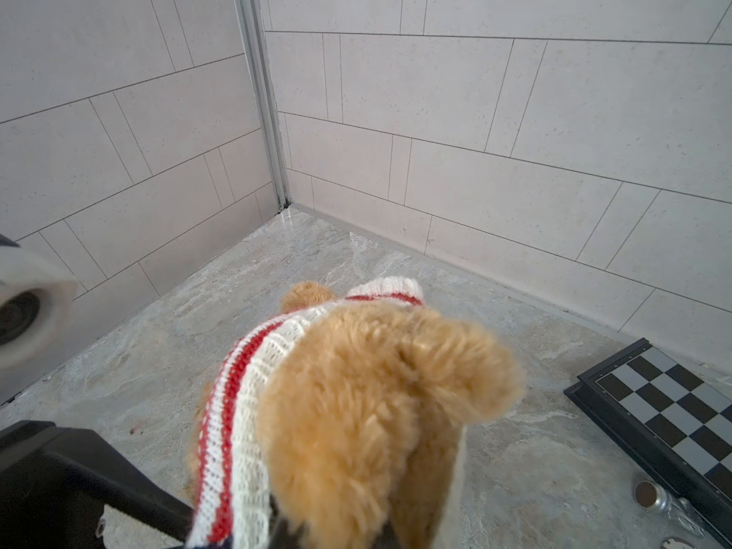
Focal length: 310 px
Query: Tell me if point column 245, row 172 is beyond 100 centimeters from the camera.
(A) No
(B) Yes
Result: A
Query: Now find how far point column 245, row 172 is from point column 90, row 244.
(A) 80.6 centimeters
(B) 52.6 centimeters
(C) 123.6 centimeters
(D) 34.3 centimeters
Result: D
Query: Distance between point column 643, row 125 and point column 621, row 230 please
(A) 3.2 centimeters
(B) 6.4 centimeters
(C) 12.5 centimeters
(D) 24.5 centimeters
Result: C
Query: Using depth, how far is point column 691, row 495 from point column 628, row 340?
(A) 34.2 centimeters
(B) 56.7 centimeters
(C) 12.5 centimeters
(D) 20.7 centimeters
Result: D
